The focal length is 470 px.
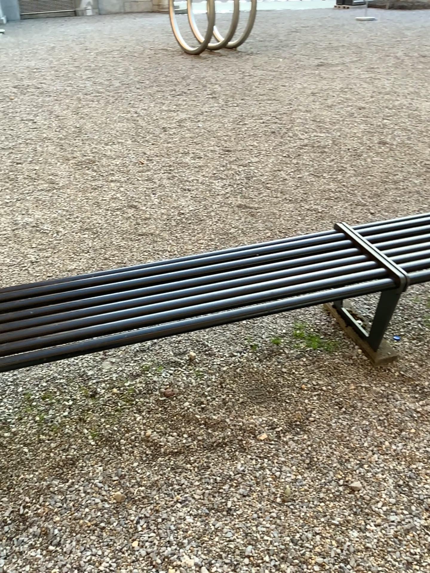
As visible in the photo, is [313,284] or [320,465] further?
[313,284]

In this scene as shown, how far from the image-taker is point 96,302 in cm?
185

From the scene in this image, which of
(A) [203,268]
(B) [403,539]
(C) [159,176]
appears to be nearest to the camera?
(B) [403,539]

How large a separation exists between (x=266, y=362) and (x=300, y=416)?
0.35 metres

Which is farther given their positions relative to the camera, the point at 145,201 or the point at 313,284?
the point at 145,201

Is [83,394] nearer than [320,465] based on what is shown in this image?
No

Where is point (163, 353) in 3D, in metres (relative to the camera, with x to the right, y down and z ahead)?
(-0.24, 0.35, 2.28)

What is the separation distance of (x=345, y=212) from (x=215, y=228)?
1007 millimetres

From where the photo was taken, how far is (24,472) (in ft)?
5.78

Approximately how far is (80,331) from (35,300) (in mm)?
336

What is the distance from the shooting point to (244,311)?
70.2 inches

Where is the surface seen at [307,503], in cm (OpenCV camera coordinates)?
(32, 76, 161)

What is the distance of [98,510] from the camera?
5.31ft

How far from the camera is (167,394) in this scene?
2064 mm

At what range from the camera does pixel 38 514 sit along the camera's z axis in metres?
1.62

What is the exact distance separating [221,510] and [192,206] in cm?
254

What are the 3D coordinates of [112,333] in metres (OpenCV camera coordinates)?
(-0.36, 0.19, 1.69)

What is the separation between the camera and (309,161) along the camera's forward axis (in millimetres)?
4488

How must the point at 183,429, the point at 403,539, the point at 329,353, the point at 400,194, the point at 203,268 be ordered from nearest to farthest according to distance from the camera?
the point at 403,539
the point at 183,429
the point at 203,268
the point at 329,353
the point at 400,194

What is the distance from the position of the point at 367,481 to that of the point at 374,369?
61cm

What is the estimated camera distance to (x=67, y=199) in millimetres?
3910

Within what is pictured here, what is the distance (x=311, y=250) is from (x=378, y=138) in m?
3.38

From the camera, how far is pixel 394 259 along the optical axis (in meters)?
2.03
